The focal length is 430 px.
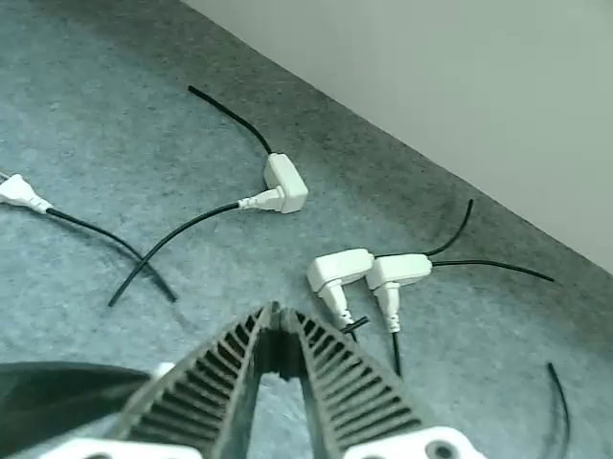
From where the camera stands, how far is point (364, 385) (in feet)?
0.30

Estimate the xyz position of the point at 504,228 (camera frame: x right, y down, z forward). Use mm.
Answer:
(191, -2, 444)

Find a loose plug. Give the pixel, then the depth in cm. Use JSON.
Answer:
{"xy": [18, 190], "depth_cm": 33.7}

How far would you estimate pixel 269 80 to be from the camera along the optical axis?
1.586 feet

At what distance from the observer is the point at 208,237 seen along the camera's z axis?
1.192ft

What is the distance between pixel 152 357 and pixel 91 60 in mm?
315

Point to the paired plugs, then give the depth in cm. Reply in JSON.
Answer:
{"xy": [368, 272], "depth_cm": 36.6}

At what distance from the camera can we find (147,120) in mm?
414

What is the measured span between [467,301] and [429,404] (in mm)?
102

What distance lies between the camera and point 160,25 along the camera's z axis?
1.611 ft

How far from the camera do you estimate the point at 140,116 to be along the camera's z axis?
1.363 feet

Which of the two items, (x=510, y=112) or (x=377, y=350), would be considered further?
(x=510, y=112)

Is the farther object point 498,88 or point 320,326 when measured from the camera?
point 498,88

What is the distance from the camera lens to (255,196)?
370mm

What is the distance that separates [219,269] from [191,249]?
0.096ft

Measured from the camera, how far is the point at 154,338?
311 mm

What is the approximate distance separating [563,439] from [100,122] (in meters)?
0.48

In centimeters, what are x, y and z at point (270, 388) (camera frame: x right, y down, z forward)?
(-3.4, 11.4, 31.0)

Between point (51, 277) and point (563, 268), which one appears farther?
point (563, 268)
